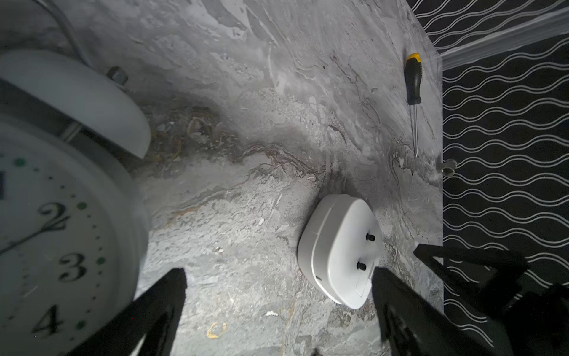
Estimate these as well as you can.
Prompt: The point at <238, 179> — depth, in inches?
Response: 6.2

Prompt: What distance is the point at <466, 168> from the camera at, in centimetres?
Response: 56.0

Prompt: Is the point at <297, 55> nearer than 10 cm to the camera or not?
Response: nope

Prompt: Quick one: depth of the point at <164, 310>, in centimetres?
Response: 8.1

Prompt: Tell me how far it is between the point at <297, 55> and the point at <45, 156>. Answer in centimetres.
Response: 19.7

